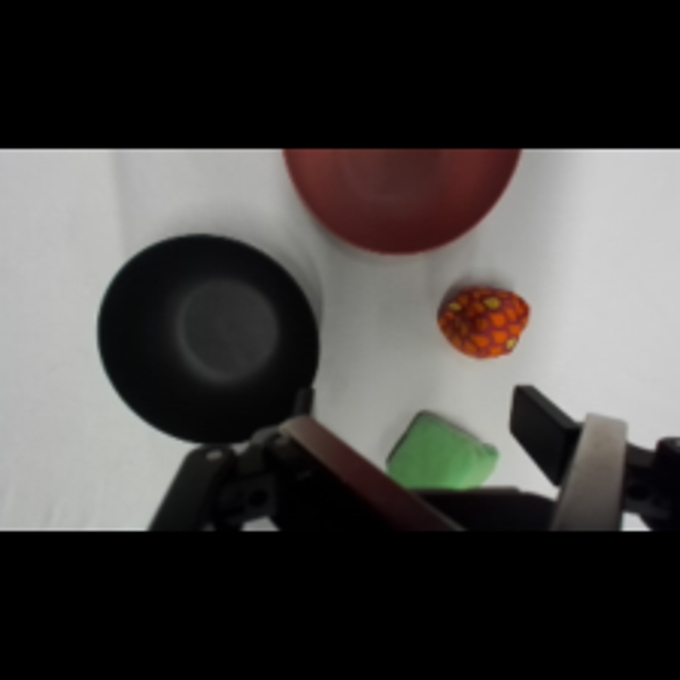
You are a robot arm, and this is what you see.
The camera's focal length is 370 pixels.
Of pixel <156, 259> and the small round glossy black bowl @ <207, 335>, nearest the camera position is pixel <156, 259>.
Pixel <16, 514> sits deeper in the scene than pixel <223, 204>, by 6.9 centimetres.
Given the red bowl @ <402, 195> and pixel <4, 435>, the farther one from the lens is pixel <4, 435>.
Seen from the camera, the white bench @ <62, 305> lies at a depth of 34.3 centimetres.
